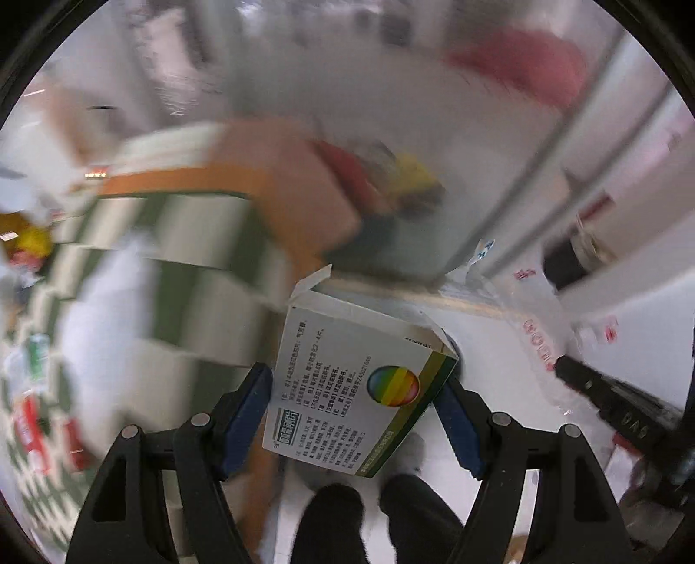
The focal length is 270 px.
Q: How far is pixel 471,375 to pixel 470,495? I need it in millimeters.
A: Measured in 3D, the distance from pixel 471,375 to pixel 470,495 is 553mm.
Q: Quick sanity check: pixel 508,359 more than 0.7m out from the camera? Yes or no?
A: yes
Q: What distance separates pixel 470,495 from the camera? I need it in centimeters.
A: Pixel 470,495 sits 80.5cm from the camera.
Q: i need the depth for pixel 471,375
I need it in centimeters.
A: The distance from the camera to pixel 471,375 is 97.1cm.
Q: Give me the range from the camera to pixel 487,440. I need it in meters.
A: The z-distance from the camera to pixel 487,440 is 0.066m.
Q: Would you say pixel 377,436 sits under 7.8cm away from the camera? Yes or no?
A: no
